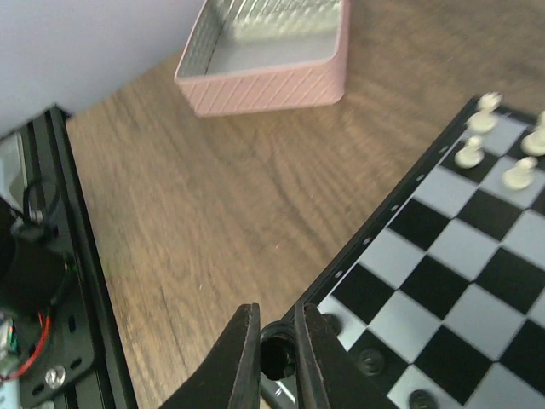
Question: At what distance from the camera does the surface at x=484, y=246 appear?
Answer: about 8.4 in

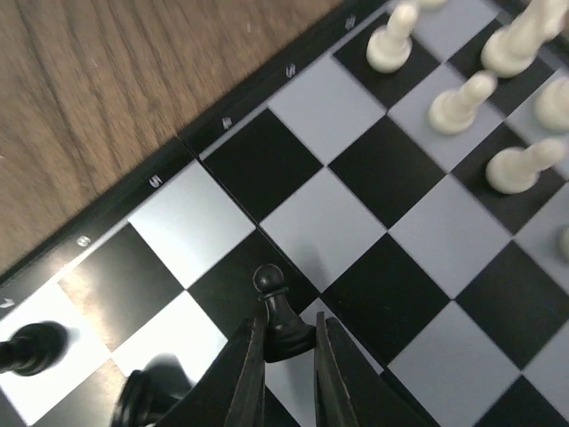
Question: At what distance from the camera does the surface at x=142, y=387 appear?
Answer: about 3.9 in

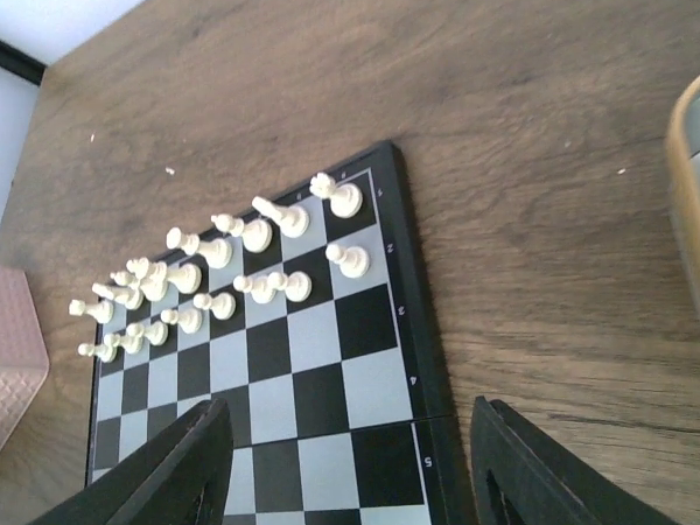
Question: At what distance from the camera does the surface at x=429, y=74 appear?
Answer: about 10.1 in

